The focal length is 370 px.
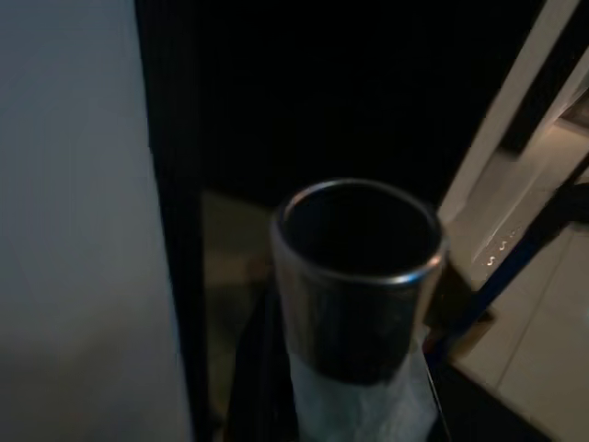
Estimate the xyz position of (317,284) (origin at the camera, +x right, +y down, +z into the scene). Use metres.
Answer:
(0.004, 0.010, 0.056)

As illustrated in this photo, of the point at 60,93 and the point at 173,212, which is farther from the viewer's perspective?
the point at 173,212

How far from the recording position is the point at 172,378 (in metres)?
0.444

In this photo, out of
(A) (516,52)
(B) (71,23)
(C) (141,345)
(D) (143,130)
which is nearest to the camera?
(B) (71,23)

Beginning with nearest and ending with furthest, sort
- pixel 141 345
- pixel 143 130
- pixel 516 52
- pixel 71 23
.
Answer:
pixel 71 23
pixel 143 130
pixel 141 345
pixel 516 52

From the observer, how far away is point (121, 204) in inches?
10.05

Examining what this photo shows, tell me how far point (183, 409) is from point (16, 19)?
51.1 centimetres

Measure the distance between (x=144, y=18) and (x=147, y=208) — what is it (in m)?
0.130

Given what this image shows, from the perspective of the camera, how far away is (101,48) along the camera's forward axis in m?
0.192

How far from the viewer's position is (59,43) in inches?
6.92

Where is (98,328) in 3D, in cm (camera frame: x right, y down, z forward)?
(-15.9, 8.7, 30.0)

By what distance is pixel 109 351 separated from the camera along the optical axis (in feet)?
1.064

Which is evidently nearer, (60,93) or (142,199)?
(60,93)

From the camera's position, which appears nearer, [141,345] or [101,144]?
[101,144]

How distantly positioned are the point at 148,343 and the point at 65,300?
12.2cm

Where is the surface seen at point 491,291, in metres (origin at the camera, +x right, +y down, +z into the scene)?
(0.205, 0.071, 0.375)

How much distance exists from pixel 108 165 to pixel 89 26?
8.1 cm

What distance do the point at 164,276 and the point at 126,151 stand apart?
133 millimetres

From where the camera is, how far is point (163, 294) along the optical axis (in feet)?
1.123

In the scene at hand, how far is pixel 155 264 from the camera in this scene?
0.312 meters

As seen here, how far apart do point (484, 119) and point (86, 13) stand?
86.6 cm

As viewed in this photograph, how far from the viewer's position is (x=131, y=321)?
32.6cm

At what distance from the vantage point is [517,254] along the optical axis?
1.118ft
